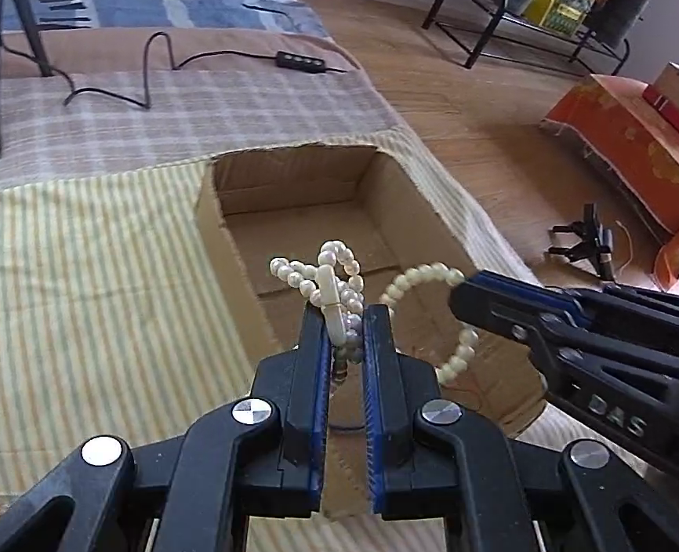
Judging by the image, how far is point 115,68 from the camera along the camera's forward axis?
0.44m

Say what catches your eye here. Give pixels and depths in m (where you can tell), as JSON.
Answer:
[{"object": "bracelet", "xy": [432, 276]}, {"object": "open cardboard box", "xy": [255, 190], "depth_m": 0.375}, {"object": "white pearl necklace", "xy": [322, 272]}]

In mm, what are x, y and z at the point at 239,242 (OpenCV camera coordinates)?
(-76, -25, 365)

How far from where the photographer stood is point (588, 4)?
1.85 metres

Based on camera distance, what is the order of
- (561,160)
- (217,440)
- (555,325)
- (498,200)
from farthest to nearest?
(561,160) > (498,200) > (555,325) > (217,440)

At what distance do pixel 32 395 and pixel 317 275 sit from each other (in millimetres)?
221

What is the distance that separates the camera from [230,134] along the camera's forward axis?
0.45 m

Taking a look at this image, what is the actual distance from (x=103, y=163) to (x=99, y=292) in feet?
0.42

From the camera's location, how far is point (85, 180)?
0.34 metres

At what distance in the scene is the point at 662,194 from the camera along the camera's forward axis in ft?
4.36

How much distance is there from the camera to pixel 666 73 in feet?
4.75

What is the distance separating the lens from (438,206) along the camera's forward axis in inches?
19.58

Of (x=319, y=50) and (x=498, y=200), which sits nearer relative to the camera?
(x=319, y=50)

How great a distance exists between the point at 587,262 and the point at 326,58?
919mm

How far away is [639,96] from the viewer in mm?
1531

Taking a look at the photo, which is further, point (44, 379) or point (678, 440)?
point (44, 379)

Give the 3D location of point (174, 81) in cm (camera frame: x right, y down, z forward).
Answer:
(-17.9, -20.3, 46.6)

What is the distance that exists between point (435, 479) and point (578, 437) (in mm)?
372
